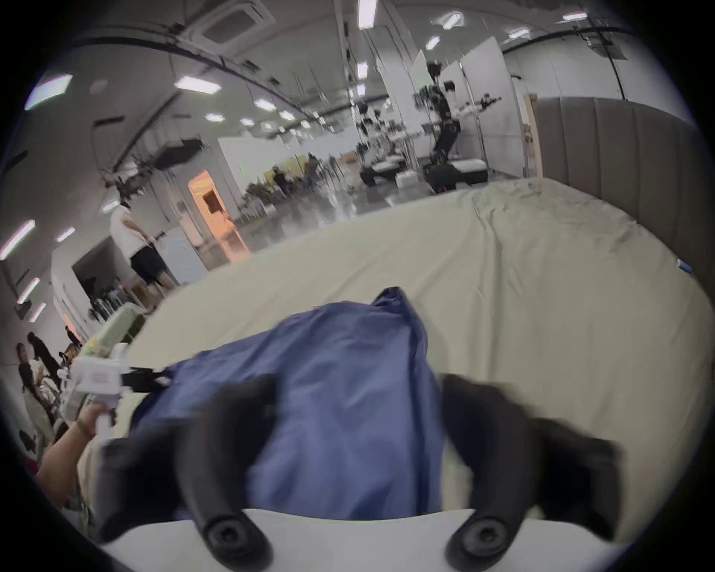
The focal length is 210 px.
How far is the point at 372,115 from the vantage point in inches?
116.68

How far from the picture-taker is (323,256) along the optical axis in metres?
0.538

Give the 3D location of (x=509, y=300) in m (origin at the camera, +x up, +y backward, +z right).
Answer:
(-0.018, -0.238, 0.205)

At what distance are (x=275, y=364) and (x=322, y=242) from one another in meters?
0.444

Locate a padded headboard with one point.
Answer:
(619, 163)

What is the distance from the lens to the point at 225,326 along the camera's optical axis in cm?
41.5

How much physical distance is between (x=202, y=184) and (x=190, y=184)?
0.530 metres

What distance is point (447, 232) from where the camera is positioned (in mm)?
441

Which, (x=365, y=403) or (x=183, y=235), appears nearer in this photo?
(x=365, y=403)

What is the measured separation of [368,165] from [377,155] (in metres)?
0.256

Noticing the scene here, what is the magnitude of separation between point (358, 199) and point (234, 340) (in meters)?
3.189

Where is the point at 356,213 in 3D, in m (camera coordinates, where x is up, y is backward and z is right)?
(0.892, -2.501, -0.005)

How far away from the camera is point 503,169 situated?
2062 mm

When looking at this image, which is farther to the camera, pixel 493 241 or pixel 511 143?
pixel 511 143

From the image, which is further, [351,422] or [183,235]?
[183,235]

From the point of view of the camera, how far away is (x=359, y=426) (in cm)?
16.7

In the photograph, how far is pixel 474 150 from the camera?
254.2 cm

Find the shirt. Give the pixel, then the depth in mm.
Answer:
(340,406), 190 mm

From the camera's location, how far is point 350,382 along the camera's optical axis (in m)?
0.209
